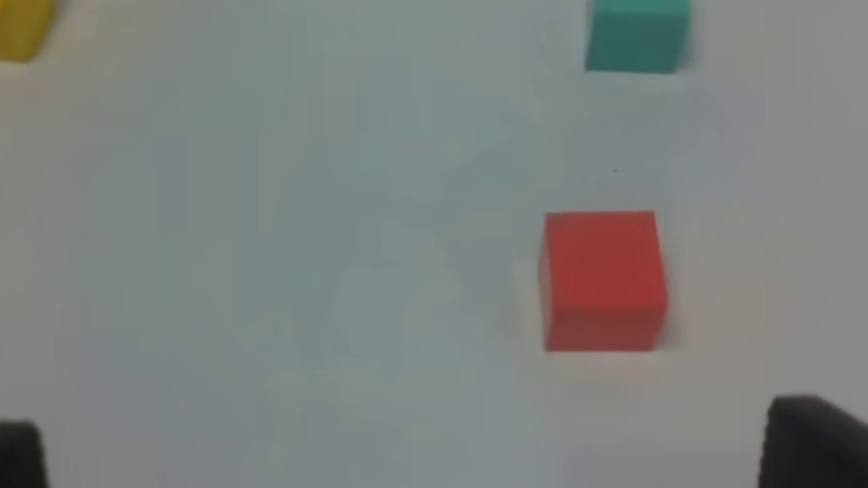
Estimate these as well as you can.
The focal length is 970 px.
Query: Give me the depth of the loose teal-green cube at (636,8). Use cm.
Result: Estimated at 42.5 centimetres.
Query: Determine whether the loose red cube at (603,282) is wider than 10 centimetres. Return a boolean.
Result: false
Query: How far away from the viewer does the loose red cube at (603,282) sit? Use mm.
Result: Depth: 353 millimetres.
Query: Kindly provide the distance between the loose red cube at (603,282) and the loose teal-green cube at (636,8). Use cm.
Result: They're about 13.9 centimetres apart.
